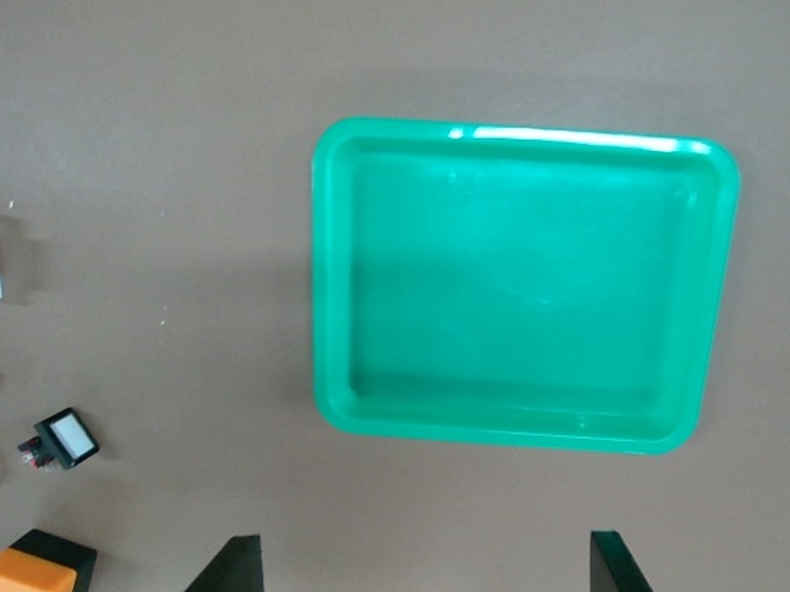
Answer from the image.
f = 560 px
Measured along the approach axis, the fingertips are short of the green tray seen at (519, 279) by 32.3 centimetres.
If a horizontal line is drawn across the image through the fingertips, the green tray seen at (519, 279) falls above it.
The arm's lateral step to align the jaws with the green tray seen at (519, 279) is 6.2 centimetres right.
